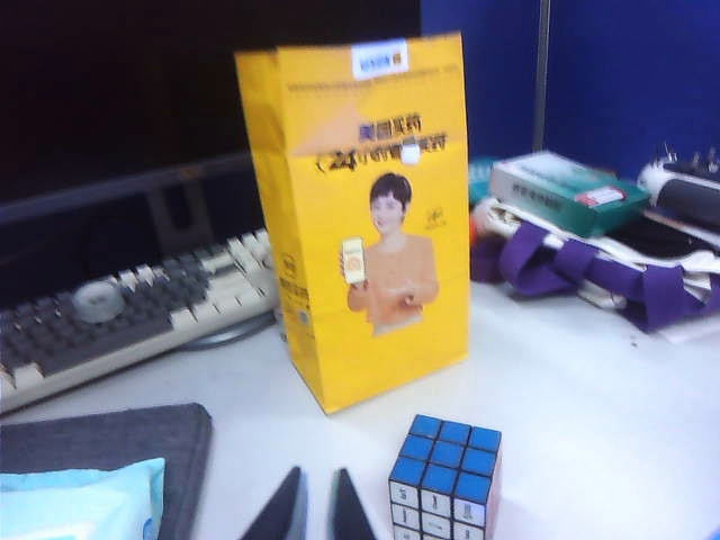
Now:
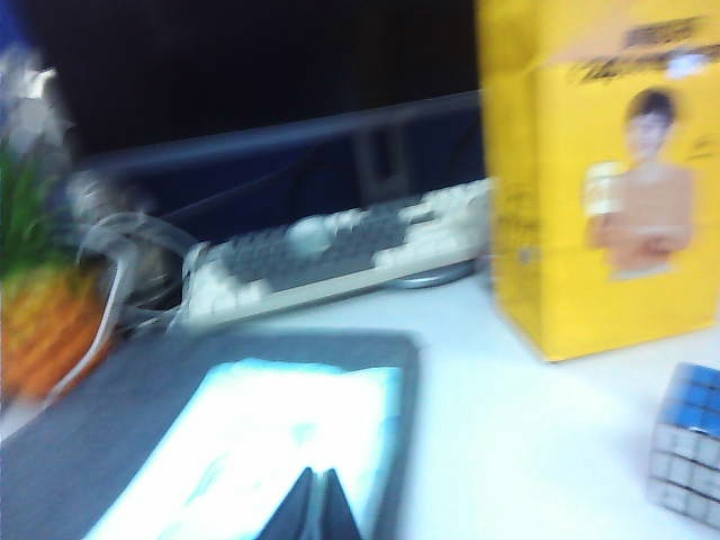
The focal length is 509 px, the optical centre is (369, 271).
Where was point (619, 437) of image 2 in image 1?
[381, 482]
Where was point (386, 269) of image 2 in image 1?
[185, 330]
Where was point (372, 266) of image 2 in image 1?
[170, 328]
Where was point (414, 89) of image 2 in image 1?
[199, 149]
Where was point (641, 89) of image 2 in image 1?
[382, 173]
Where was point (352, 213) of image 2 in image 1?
[150, 267]
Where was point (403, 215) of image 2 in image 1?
[204, 266]
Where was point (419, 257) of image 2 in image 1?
[220, 312]
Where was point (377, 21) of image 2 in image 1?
[150, 85]
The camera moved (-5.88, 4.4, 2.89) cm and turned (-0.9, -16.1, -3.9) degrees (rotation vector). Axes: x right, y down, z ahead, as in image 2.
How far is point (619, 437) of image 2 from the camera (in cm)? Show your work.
Same point in image 1: (381, 482)
Lens distortion: small
With the camera's turn undone = (381, 482) rotated by (0.9, 16.1, 3.9) degrees = (513, 487)
Disparity in x = 513 - 619 = -106 px
Pixels from centre = 513 - 369 = 144 px
Depth = (focal length * move right - pixels from centre * move ahead) / disparity = (509 * (-5.88) - 144 * 2.89) / (-106) = (-2992.92 - 416.16) / (-106) = -3409.08 / (-106) = 32.2 cm
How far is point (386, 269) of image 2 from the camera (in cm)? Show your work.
Same point in image 1: (185, 330)
Lens distortion: small
With the camera's turn undone = (185, 330) rotated by (0.9, 16.1, 3.9) degrees = (332, 311)
Disparity in x = 332 - 386 = -54 px
Pixels from centre = 332 - 369 = -37 px
Depth = (focal length * move right - pixels from centre * move ahead) / disparity = (509 * (-5.88) - (-37) * 2.89) / (-54) = (-2992.92 - (-106.93)) / (-54) = -2885.99 / (-54) = 53.4 cm
